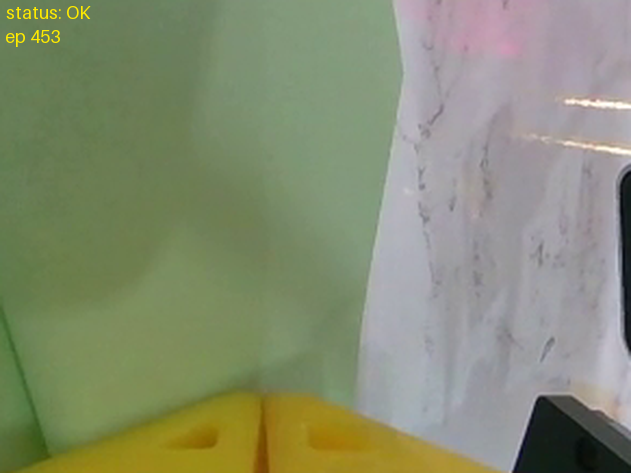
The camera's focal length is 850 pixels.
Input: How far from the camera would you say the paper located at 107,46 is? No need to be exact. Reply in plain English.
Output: Looking through the camera, the paper located at 107,46 is about 0.07 metres away.
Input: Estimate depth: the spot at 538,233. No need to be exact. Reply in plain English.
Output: The range from the camera to the spot at 538,233 is 0.23 metres.
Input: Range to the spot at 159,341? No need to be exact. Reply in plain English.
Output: In this image, the depth of the spot at 159,341 is roughly 0.09 metres.
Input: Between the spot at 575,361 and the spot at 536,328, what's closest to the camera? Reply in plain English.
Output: In this photo, of the spot at 575,361 and the spot at 536,328, the one closer to the camera is the spot at 536,328.
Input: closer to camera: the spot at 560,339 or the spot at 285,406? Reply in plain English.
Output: From the camera's viewpoint, the closer of the spot at 560,339 and the spot at 285,406 is the spot at 285,406.
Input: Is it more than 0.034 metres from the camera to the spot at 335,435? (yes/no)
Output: yes
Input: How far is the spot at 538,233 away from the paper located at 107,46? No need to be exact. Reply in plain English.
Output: Measured point to point, the spot at 538,233 and the paper located at 107,46 are 0.18 metres apart.
